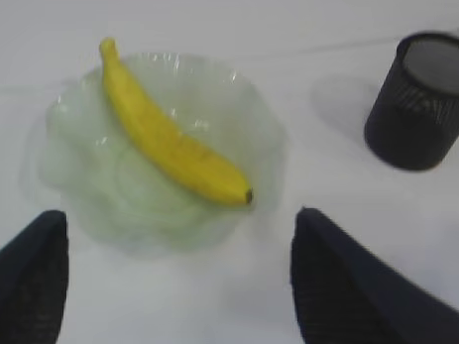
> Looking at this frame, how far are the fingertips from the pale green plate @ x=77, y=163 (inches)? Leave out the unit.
13.6
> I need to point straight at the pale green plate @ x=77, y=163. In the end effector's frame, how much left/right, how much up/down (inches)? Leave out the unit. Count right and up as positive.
[-3.6, -5.2]
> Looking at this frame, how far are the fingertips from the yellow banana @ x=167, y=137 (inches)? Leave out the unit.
13.4
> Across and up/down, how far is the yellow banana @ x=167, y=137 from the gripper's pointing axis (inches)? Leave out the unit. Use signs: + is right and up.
[-0.4, -4.4]
